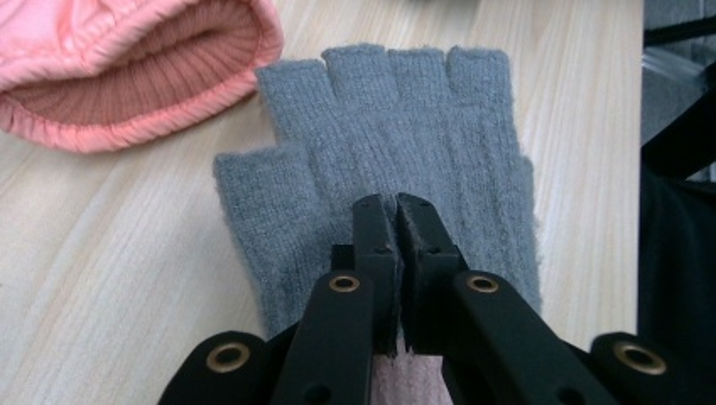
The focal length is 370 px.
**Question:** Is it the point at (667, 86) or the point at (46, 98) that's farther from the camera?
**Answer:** The point at (667, 86).

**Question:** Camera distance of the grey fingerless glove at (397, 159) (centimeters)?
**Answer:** 12.9 cm.

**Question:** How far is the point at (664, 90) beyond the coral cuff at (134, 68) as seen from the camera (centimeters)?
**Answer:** 105.6 cm.

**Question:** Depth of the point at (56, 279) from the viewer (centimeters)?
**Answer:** 12.7 cm.

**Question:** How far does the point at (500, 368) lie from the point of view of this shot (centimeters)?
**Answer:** 5.3 cm.

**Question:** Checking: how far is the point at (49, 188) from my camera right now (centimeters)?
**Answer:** 13.7 cm.

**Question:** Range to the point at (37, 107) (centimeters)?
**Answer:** 11.9 cm.

